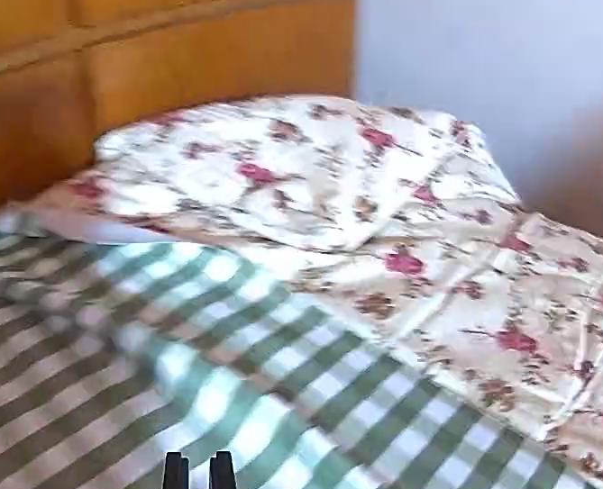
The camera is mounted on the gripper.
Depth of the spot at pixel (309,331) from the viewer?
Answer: The depth is 33.1 cm.
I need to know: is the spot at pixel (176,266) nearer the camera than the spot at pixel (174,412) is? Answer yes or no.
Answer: no
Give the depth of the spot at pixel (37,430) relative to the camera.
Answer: 26.6 cm.
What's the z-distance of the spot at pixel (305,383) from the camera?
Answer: The camera is 30.4 cm from the spot at pixel (305,383).
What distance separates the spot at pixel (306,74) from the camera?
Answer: About 66.4 cm from the camera.
